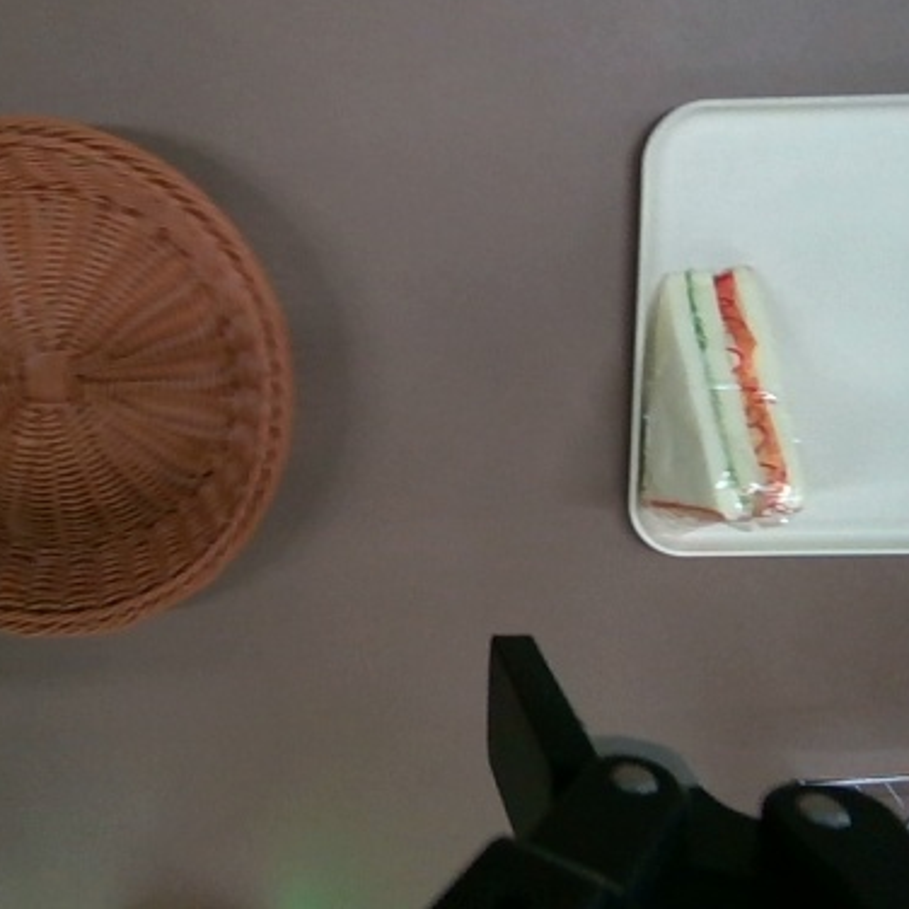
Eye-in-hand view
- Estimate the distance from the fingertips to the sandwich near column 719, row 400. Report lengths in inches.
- 15.3 inches
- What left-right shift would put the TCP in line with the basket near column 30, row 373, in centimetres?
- 16.6 centimetres left
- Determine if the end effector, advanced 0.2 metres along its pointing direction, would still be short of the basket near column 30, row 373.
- yep
